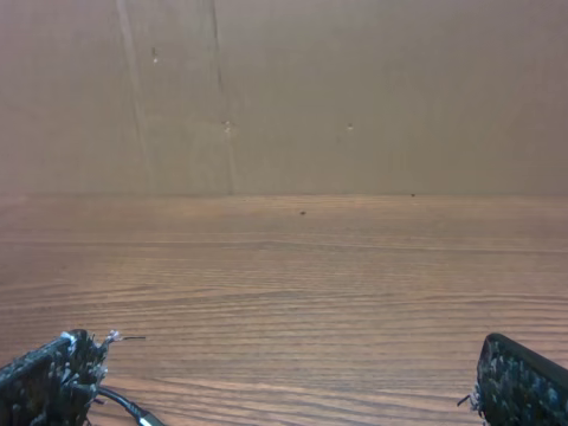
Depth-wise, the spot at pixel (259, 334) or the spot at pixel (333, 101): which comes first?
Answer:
spot at pixel (259, 334)
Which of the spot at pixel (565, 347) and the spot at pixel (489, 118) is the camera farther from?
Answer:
spot at pixel (489, 118)
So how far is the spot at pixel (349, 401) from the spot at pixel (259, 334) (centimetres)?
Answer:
10.5
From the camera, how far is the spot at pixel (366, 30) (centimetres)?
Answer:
53.0
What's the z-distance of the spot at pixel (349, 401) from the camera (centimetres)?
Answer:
28.8
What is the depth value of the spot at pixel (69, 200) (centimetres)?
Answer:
67.4
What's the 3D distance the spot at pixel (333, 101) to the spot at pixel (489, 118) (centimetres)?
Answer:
23.3
